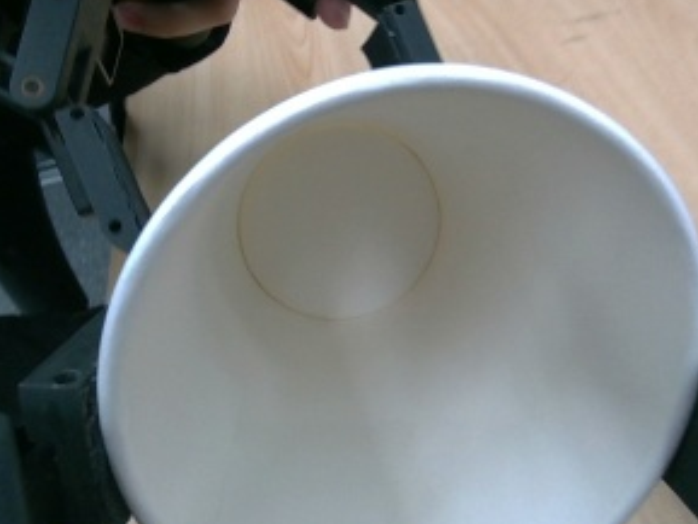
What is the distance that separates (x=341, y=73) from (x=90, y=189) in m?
0.260

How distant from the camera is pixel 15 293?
469 millimetres

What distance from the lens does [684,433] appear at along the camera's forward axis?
7.6 centimetres

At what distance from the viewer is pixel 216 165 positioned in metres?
0.055

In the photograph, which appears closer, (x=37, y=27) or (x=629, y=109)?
(x=37, y=27)

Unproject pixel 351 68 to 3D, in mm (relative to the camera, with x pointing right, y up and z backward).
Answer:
(2, 130, -354)

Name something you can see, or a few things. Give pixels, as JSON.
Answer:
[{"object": "cup", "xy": [406, 332]}]

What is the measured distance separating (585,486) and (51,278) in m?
0.493

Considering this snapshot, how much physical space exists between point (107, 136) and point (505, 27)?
0.308 metres

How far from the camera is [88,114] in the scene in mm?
124

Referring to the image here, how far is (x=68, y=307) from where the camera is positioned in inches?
19.48

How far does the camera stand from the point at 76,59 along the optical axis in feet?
0.423

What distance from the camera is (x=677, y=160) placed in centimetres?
26.2

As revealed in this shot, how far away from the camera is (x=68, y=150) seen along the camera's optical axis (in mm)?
122

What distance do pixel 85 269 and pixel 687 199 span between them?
1.159 meters

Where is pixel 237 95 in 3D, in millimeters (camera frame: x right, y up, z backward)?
(-74, 111, -352)

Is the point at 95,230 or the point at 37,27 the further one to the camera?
the point at 95,230

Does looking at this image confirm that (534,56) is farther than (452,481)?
Yes
